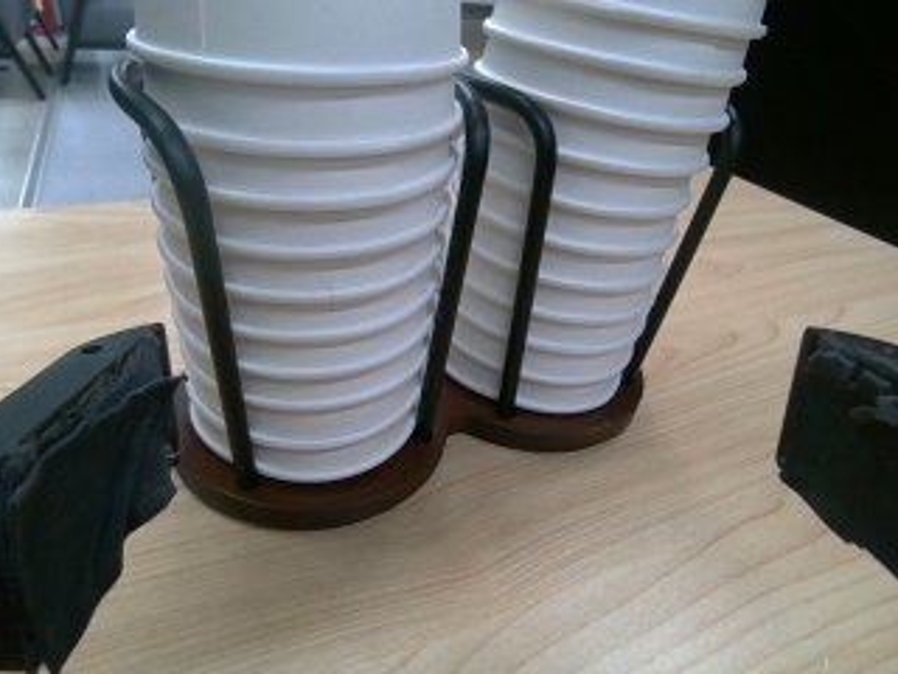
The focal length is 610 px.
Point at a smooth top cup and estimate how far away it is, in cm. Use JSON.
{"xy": [312, 35], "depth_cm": 12.6}
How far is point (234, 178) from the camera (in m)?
0.141
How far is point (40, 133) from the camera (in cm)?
236.9
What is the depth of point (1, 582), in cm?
5.9
